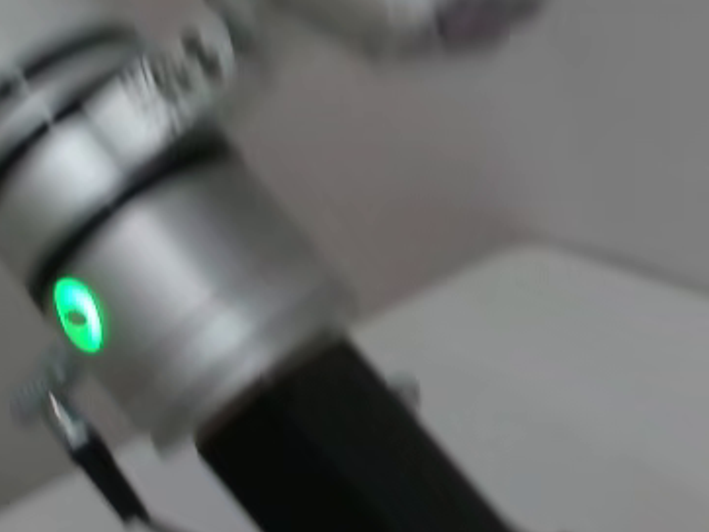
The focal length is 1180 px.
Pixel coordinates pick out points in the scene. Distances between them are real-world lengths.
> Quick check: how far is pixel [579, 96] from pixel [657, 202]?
7.5 cm.
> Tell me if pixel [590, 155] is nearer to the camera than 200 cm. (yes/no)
Yes.
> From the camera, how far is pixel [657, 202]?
68.5 cm.
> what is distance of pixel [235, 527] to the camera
63.1 cm.
